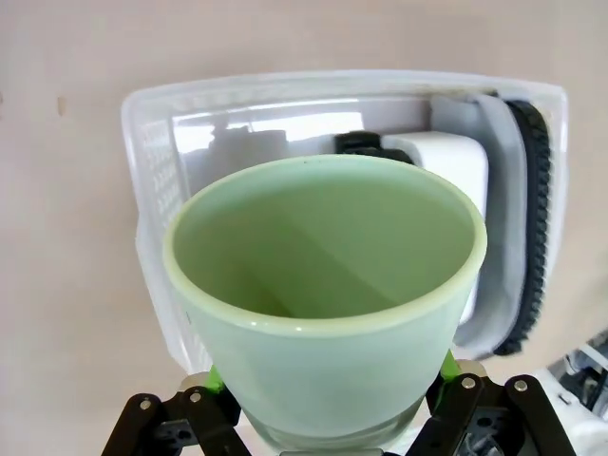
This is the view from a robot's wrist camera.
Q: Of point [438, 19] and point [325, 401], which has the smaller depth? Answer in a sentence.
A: Point [325, 401] sits closer.
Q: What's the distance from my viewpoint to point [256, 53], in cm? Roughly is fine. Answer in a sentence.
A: Point [256, 53] sits about 21 centimeters away.
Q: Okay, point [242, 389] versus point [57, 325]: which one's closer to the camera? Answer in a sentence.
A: The closer one is point [242, 389].
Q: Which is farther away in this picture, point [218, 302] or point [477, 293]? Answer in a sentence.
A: Point [477, 293] is the farther one.
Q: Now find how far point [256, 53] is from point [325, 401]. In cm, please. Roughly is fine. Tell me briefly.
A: Looks like 22 centimeters.
